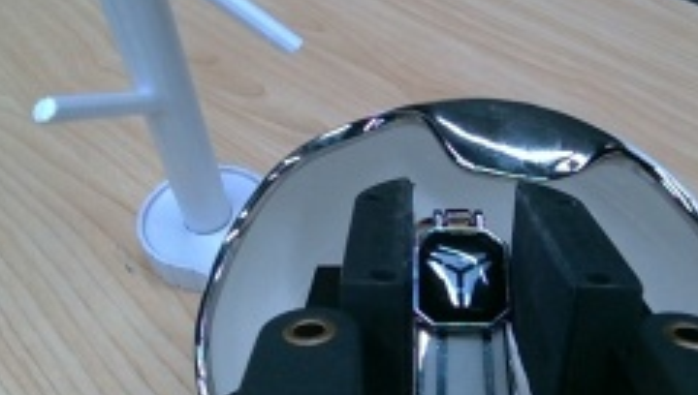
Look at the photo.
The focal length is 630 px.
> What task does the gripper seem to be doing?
It seems to be picking up or holding a watch-like item over a shiny-rimmed round object.
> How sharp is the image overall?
somewhat soft and low-resolution
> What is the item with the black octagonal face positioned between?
the two dark gripper jaws
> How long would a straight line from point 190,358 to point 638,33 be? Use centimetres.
30.6 cm
